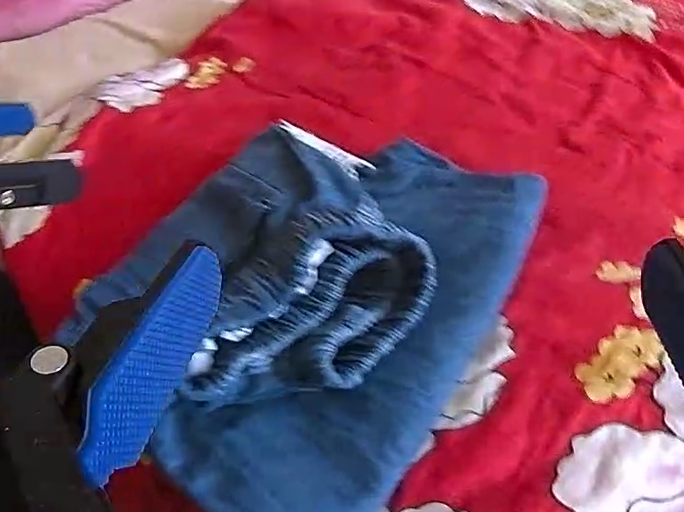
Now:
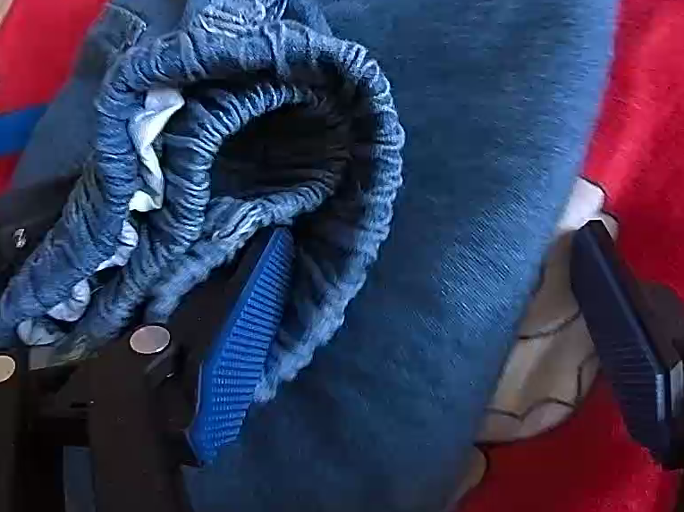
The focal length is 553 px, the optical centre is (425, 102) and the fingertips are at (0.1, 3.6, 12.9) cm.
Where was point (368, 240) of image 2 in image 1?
[400, 330]
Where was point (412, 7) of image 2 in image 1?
[427, 225]
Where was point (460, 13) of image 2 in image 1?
[451, 233]
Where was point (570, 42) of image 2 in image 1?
[502, 256]
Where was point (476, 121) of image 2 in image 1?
[452, 282]
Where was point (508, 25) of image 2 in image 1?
[474, 243]
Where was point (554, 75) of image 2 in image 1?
[492, 268]
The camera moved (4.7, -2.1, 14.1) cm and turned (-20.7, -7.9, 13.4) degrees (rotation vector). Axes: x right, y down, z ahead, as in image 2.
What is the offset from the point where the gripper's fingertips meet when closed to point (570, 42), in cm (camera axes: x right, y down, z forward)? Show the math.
In image 1: (502, 256)
Lens distortion: too large to triangulate
Depth by eye ≈ 11.2 cm
Right of the camera = (x - centre x) × depth / focal length = (570 - 425) × 11.2 / 553 = 2.9 cm
Down from the camera = (y - centre y) × depth / focal length = (42 - 102) × 11.2 / 553 = -1.2 cm
From the fingertips = (right, down, depth) - fingertips = (2.9, -1.2, 11.2) - (0.1, 3.6, 12.9) = (2.8, -4.8, -1.7) cm
Between the fingers? no
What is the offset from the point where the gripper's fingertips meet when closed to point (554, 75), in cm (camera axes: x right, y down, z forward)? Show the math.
In image 1: (492, 268)
Lens distortion: too large to triangulate
Depth by eye ≈ 11.0 cm
Right of the camera = (x - centre x) × depth / focal length = (554 - 425) × 11.0 / 553 = 2.6 cm
Down from the camera = (y - centre y) × depth / focal length = (75 - 102) × 11.0 / 553 = -0.5 cm
From the fingertips = (right, down, depth) - fingertips = (2.6, -0.5, 11.0) - (0.1, 3.6, 12.9) = (2.5, -4.1, -1.9) cm
Between the fingers? no
